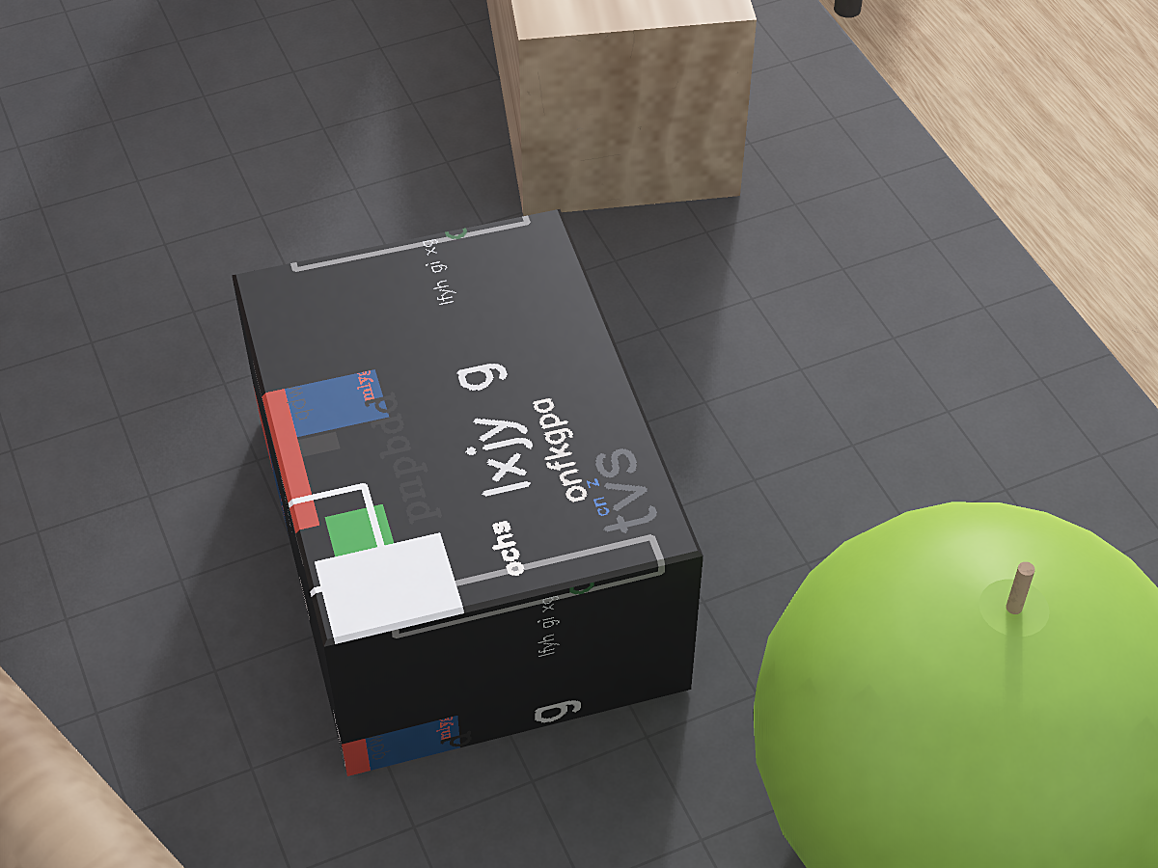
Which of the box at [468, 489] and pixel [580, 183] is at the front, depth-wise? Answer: box at [468, 489]
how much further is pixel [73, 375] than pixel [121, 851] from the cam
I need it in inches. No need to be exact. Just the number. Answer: 4
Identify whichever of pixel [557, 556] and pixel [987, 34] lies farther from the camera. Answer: pixel [987, 34]
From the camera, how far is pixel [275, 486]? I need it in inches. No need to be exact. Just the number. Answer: 15
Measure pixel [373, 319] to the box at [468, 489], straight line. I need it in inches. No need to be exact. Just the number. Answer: 2
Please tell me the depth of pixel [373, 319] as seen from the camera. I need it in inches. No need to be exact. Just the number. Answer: 14
